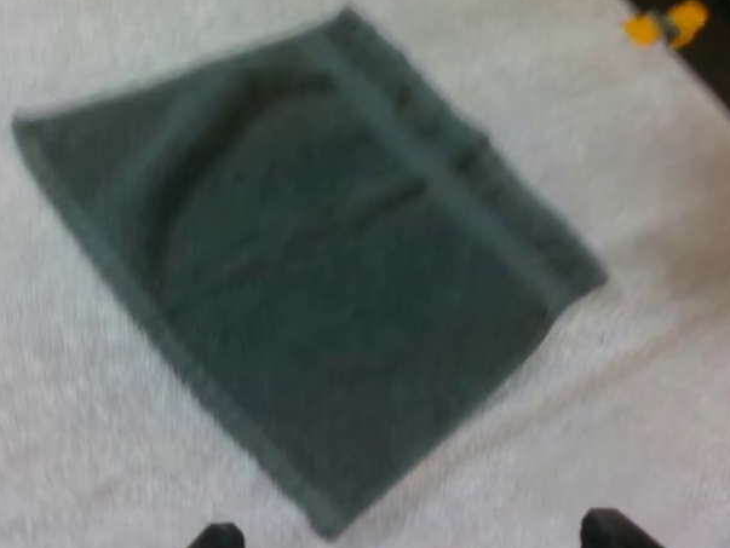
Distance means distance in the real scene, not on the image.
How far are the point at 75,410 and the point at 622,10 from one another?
54.4cm

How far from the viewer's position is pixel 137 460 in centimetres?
37.3

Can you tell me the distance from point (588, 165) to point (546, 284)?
0.12 metres

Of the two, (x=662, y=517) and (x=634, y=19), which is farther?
(x=634, y=19)

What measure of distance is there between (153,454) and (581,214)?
1.083ft

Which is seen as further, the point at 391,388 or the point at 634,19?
the point at 634,19

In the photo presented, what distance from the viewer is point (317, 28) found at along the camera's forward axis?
528mm

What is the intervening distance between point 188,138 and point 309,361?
155 millimetres

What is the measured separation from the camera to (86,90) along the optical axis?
18.05 inches

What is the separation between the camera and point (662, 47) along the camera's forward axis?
0.64 metres

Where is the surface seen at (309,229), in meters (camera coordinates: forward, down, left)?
(0.453, -0.027, 0.034)

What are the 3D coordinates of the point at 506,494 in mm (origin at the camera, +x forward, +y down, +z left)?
(415, 125, -80)

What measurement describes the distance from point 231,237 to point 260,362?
0.08 meters

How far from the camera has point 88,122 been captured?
44.4 cm

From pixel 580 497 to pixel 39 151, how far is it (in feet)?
1.21

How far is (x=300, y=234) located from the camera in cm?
45.0

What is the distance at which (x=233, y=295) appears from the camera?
1.380ft

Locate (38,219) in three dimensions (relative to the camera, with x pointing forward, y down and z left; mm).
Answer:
(415, -30, 180)

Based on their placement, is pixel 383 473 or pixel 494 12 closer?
pixel 383 473

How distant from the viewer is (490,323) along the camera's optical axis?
0.46m

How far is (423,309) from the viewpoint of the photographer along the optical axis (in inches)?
17.71
